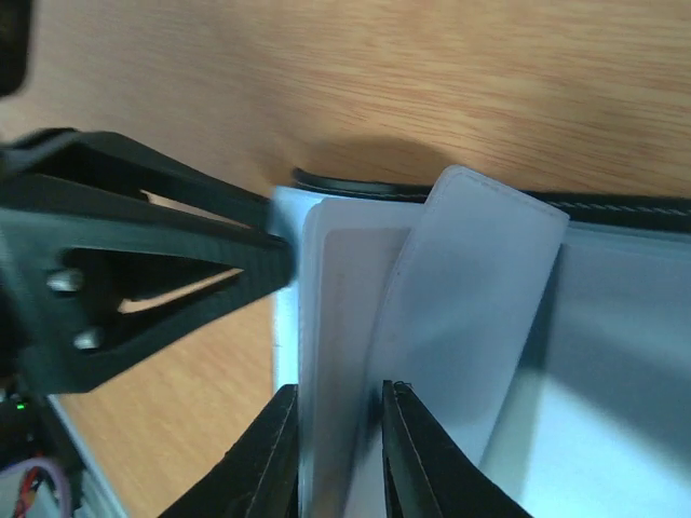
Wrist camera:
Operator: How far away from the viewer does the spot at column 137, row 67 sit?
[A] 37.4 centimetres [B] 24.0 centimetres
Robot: B
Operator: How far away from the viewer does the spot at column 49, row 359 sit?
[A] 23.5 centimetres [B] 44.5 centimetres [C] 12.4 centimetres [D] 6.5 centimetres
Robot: C
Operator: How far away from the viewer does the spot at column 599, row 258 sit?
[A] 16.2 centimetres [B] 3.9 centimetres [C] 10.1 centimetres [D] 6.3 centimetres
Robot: C
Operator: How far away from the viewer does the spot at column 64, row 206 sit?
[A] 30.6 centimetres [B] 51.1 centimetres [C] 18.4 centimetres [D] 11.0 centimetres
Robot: D
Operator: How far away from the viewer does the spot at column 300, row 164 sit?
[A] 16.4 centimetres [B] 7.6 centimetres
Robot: A
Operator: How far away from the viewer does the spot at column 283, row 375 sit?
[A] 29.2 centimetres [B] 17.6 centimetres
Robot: B
